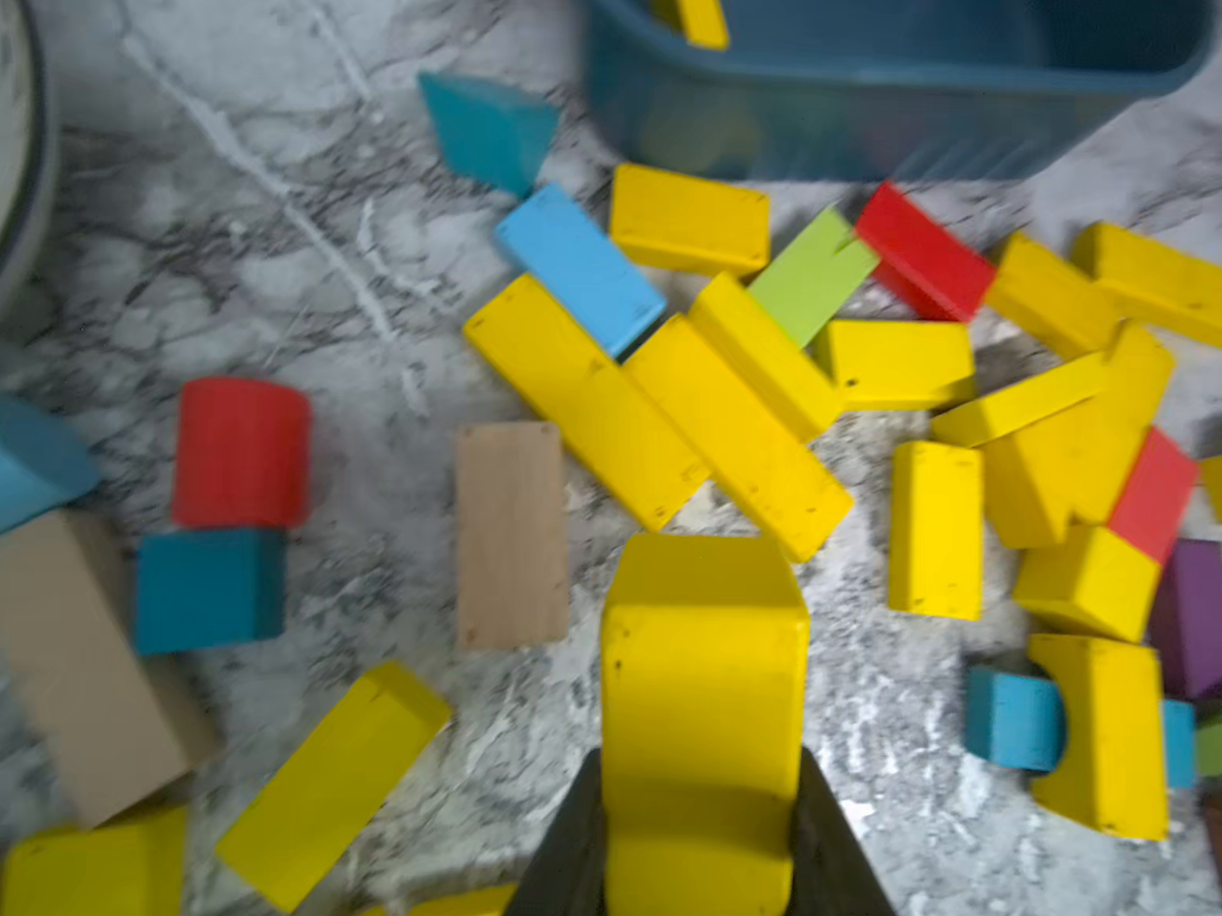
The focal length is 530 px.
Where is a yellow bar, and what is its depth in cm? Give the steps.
Position in the image: (524, 332)
Edges: (492, 300), (684, 504)
Apparent size = √((684 - 492)² + (504 - 300)²) = 280 px
Physical size ≈ 8.8 cm
Depth = focal length × physical size / apparent size = 530 × 8.8 / 280 = 16.7 cm
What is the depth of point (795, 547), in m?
0.181
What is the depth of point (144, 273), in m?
0.164
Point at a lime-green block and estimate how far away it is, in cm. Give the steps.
Position in the image: (825, 262)
Edges: (786, 248), (843, 303)
Apparent size = √((843 - 786)² + (303 - 248)²) = 79 px
Physical size ≈ 2.9 cm
Depth = focal length × physical size / apparent size = 530 × 2.9 / 79 = 19.5 cm
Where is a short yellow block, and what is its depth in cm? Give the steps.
Position in the image: (318, 801)
Edges: (296, 750), (373, 815)
Apparent size = √((373 - 296)² + (815 - 750)²) = 101 px
Physical size ≈ 2.5 cm
Depth = focal length × physical size / apparent size = 530 × 2.5 / 101 = 13.1 cm
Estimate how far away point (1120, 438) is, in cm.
21.3
